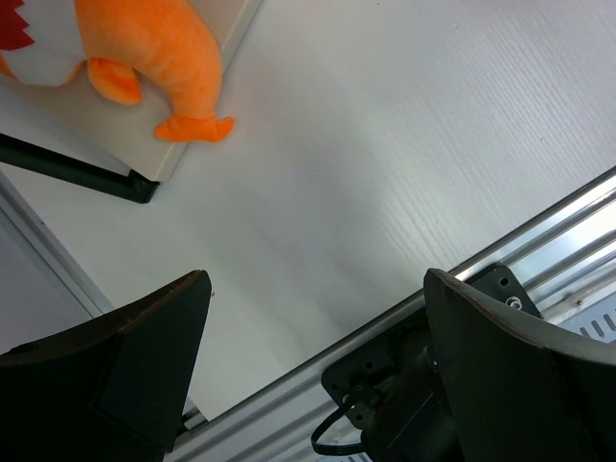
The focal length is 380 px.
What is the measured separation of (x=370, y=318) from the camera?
34.9cm

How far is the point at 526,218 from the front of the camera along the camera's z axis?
31.7 cm

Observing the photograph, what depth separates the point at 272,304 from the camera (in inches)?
13.97

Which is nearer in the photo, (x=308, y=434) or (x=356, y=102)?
(x=356, y=102)

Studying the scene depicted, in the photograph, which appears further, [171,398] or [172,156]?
[172,156]

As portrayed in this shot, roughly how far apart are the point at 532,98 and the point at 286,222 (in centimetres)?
22.7

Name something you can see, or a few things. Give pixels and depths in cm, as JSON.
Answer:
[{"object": "orange fish", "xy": [144, 58], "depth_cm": 24.6}]

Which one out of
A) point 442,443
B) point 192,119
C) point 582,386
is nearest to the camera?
point 582,386

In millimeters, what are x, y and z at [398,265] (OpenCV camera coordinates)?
(77, 30, 336)

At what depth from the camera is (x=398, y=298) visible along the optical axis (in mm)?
343

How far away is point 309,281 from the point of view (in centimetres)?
34.7

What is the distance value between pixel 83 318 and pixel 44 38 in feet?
0.936

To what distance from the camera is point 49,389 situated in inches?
2.46

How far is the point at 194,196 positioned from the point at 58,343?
0.271m

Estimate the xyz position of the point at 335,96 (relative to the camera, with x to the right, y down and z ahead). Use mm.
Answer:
(19, -112, 312)

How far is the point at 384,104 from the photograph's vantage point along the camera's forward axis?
0.309 metres

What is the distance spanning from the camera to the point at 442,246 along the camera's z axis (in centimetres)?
33.0
